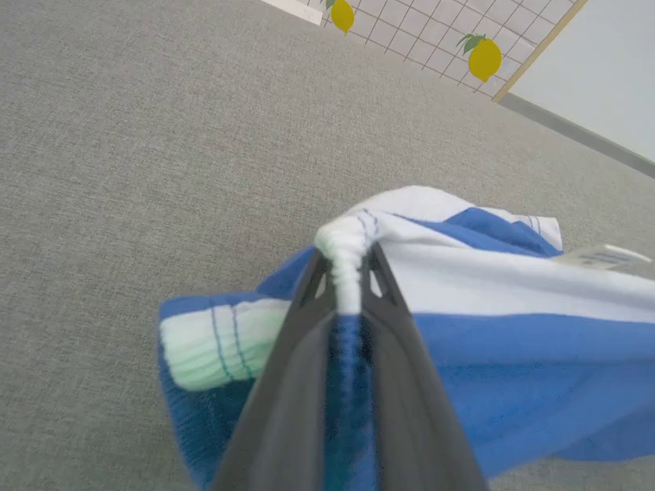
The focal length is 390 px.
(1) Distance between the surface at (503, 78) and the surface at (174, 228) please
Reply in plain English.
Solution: Around 918 mm, point to point.
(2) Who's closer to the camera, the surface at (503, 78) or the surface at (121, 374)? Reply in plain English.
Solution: The surface at (121, 374), it seems.
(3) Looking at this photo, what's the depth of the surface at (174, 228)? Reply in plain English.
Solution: Close to 192 mm.
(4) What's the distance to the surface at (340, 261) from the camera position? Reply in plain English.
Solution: I'd estimate 91 mm.
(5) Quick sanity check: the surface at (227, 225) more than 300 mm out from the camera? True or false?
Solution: False.
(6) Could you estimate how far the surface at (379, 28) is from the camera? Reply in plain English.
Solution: I'd estimate 801 mm.
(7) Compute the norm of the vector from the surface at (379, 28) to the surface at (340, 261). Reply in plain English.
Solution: Estimated: 863 mm.
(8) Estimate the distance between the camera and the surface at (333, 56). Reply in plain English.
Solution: It's roughly 329 mm from the lens.
